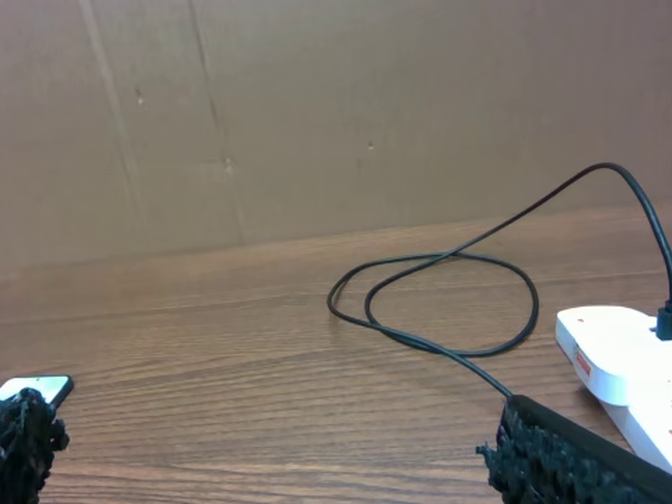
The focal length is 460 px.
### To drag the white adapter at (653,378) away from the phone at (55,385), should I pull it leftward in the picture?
No

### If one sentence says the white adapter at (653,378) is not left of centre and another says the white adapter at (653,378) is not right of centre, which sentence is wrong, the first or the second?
The second

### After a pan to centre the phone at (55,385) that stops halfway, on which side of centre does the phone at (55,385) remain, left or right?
Left

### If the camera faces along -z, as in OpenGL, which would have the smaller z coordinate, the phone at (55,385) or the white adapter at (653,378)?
The phone

